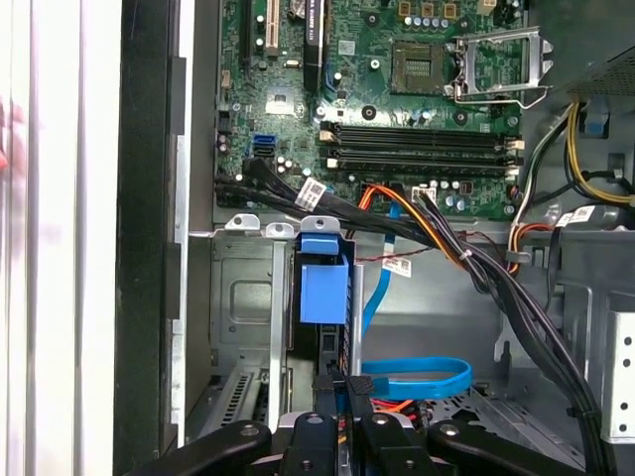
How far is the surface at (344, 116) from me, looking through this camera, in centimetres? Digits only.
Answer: 31.7
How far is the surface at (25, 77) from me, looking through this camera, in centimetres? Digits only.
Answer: 32.5
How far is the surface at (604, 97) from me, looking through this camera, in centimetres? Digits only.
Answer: 31.5
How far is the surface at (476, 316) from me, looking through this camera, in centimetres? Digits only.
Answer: 34.1
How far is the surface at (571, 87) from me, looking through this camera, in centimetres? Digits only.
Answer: 28.3
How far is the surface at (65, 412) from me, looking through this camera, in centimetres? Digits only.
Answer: 33.2
